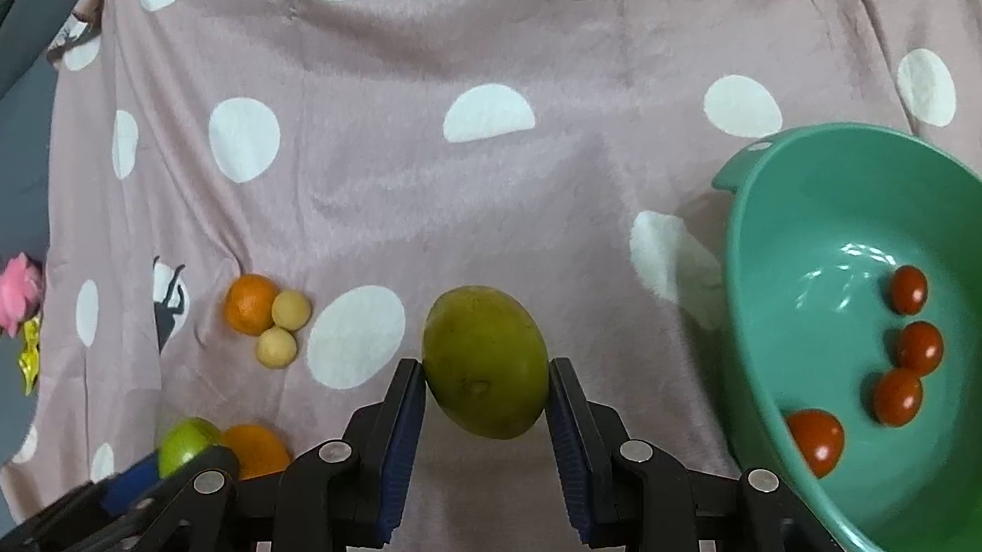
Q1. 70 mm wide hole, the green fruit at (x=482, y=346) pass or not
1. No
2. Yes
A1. 2

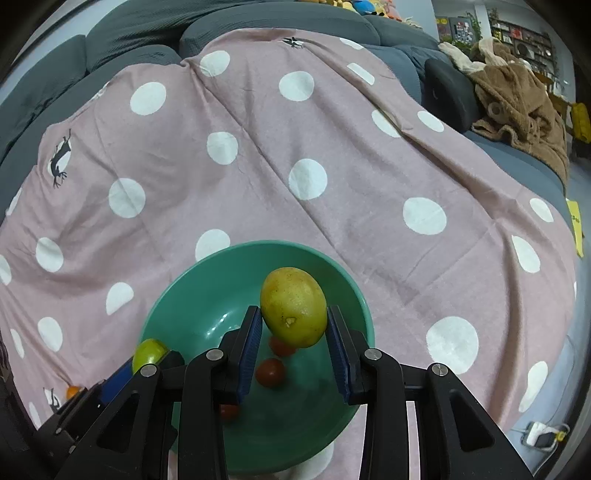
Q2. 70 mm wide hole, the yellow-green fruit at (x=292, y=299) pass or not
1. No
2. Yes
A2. 2

